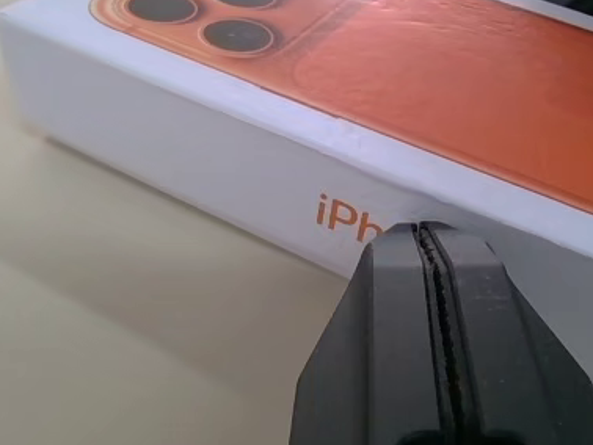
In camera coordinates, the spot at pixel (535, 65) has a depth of 133 millimeters.
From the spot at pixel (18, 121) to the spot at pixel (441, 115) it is 104 millimeters.
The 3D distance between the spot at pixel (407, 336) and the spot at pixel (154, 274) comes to 73 millimeters.
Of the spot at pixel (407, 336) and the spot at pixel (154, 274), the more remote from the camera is the spot at pixel (154, 274).
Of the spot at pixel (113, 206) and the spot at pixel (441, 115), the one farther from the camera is the spot at pixel (113, 206).
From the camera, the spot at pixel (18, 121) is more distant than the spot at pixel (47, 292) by 34 millimeters.
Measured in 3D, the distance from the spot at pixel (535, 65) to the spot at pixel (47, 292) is 112 millimeters.
